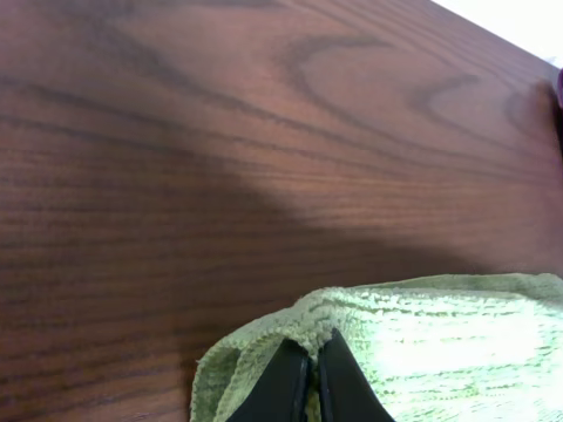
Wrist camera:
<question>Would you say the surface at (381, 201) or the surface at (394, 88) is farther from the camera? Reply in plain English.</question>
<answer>That's the surface at (394, 88).</answer>
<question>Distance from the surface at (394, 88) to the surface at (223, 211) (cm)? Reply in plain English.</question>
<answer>That's roughly 15 centimeters.</answer>
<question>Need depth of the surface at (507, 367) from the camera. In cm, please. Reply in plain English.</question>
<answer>It's about 16 centimeters away.</answer>
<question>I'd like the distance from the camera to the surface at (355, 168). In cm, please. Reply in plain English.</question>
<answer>Close to 20 centimeters.</answer>
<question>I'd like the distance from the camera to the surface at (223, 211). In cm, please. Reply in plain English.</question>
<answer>Approximately 16 centimeters.</answer>
